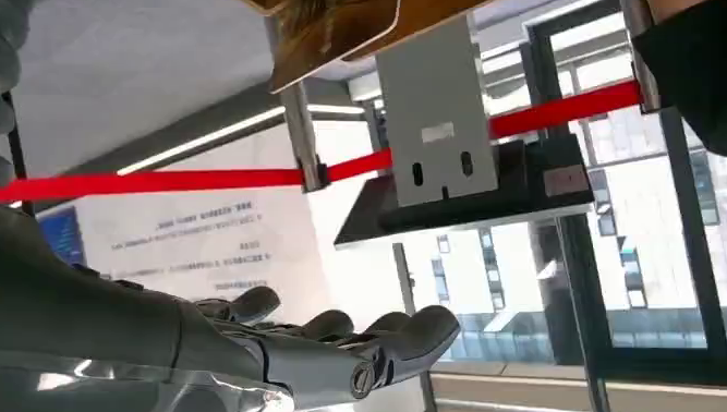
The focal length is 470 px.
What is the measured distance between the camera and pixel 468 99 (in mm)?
947

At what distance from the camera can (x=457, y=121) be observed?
95.4 centimetres

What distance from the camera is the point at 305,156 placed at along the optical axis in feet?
4.453

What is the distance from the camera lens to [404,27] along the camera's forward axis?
17.4 cm

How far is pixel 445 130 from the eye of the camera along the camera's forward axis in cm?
96.3

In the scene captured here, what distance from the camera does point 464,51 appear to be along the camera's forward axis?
3.115ft

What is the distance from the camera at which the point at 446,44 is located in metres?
0.962
